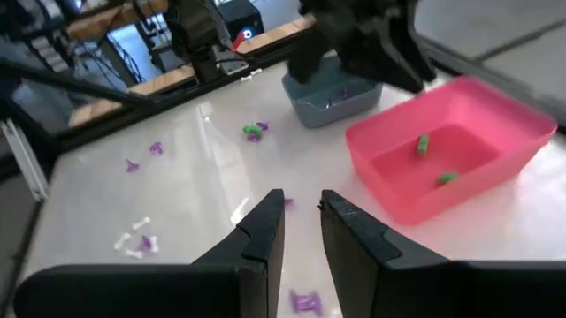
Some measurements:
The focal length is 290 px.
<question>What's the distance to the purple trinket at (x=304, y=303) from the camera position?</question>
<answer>28.9 centimetres.</answer>
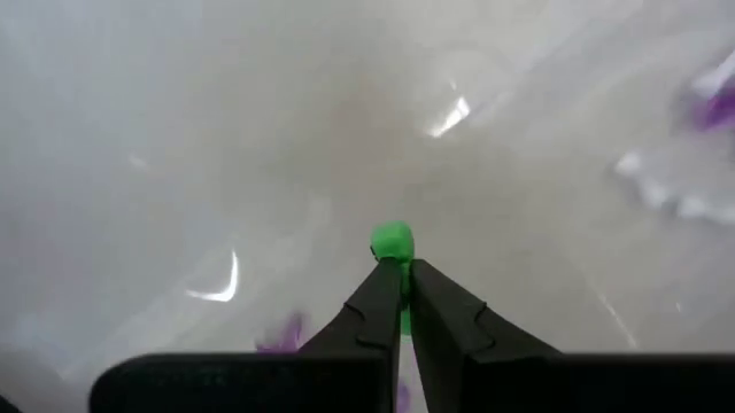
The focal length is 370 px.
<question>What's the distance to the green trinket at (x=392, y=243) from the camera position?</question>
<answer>10.9 centimetres.</answer>
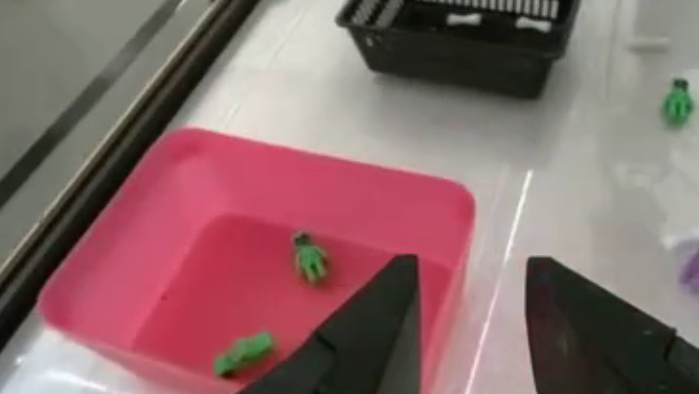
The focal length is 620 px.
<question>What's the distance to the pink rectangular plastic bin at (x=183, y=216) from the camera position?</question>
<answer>38.2 centimetres.</answer>
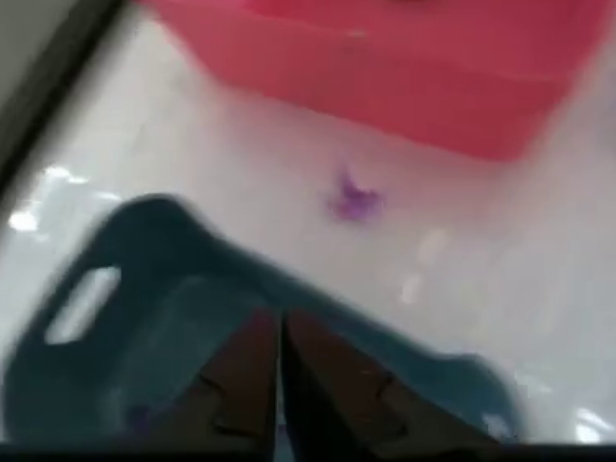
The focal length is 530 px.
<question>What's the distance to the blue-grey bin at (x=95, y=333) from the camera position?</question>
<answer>20.4 centimetres.</answer>
